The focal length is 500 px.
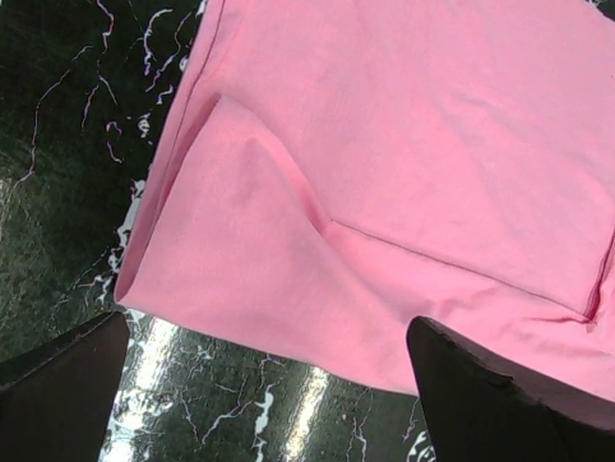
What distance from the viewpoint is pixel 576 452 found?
0.231 ft

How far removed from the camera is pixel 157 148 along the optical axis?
0.940 ft

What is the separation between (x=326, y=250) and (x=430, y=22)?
18.0 cm

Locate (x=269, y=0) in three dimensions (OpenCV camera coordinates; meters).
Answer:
(-0.023, -0.140, 0.309)

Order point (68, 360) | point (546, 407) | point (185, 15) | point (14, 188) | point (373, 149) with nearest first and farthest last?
1. point (546, 407)
2. point (68, 360)
3. point (14, 188)
4. point (185, 15)
5. point (373, 149)

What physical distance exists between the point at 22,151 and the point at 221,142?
0.11m

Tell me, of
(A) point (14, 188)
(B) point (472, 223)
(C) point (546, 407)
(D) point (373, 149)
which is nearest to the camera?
(C) point (546, 407)

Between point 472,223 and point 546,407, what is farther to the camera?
point 472,223

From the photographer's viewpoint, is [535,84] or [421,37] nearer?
[421,37]

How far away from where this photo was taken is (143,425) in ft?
0.96

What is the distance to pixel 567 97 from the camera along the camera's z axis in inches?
16.93

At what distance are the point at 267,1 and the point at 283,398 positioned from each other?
0.838 feet

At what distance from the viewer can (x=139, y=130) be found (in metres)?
0.28

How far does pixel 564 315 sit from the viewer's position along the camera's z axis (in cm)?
44.2

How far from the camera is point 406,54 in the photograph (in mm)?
357

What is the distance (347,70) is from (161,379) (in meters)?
0.23

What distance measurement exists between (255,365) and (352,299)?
0.08 m

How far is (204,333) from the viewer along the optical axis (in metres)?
0.31

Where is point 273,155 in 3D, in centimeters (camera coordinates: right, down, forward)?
(-2.1, -4.6, 30.7)

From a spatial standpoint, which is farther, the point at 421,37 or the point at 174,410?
the point at 421,37

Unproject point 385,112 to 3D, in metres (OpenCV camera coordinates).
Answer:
(0.053, -0.081, 0.352)

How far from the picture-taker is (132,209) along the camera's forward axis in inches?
11.16

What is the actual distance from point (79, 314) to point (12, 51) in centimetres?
14.4
